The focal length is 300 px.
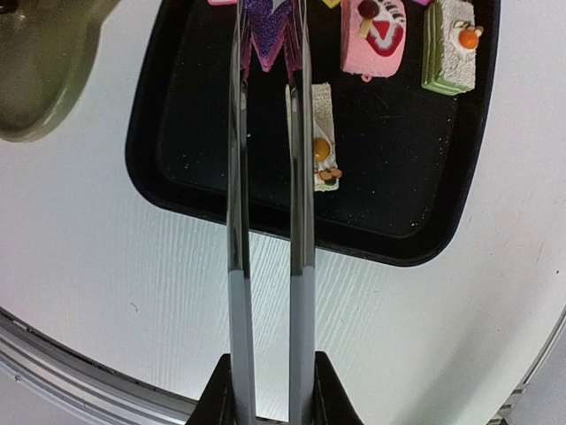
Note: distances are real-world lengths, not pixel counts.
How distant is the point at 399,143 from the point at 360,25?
91 mm

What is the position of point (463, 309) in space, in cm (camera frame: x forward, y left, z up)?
(23.0, -16.9, -8.7)

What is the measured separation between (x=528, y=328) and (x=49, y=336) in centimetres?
53.9

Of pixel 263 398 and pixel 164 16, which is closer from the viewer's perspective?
pixel 164 16

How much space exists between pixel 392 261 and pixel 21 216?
1.120 ft

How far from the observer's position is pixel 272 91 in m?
0.201

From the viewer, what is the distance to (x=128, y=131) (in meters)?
0.187

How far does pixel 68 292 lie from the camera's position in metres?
0.248

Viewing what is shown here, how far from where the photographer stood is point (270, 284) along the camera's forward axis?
0.232 metres

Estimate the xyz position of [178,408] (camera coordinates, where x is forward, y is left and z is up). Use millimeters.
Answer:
(270, 106, -211)

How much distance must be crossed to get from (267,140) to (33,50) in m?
0.246

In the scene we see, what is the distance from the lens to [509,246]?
0.215 meters

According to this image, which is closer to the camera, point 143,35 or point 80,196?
point 143,35

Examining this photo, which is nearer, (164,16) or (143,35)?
(164,16)

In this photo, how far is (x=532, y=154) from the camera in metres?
0.196

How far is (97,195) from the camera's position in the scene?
22.4 centimetres

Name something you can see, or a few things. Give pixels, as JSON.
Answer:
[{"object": "purple cake", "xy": [270, 36]}]

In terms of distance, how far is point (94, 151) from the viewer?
216 mm
